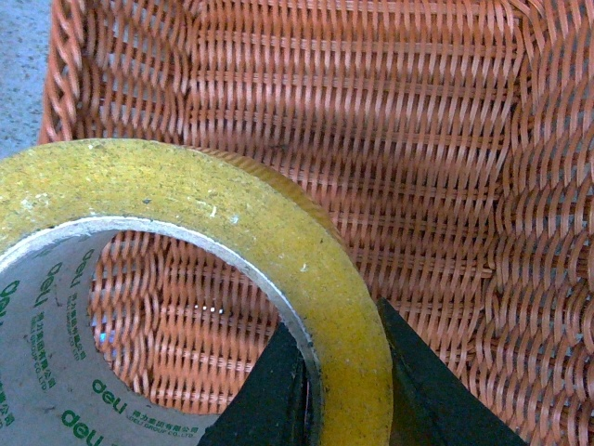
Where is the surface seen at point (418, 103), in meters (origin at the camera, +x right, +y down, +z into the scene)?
(0.061, -0.063, 0.186)

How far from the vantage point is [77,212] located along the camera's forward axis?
0.071m

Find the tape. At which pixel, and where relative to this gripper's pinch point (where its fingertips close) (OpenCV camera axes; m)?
[232, 223], offset (-0.020, -0.023, -0.030)

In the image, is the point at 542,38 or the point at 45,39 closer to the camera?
the point at 542,38

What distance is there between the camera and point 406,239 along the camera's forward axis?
18.9 centimetres

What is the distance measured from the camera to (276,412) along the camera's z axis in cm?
6.2

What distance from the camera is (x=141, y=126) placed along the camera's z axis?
18.0 cm

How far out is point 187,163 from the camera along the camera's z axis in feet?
0.229

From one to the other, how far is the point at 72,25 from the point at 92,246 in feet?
0.345

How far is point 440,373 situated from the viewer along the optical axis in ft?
0.227

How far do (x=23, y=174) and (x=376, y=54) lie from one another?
6.67 inches

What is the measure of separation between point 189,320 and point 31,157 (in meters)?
0.145

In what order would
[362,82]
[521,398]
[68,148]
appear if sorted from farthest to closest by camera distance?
1. [362,82]
2. [521,398]
3. [68,148]

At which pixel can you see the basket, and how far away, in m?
(370, 120), 0.188 m

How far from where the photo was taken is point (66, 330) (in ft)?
0.357

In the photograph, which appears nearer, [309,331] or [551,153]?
[309,331]

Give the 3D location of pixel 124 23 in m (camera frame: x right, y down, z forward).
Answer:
(-0.078, -0.092, 0.166)

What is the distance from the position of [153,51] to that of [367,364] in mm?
178

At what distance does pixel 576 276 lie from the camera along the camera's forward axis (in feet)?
0.477
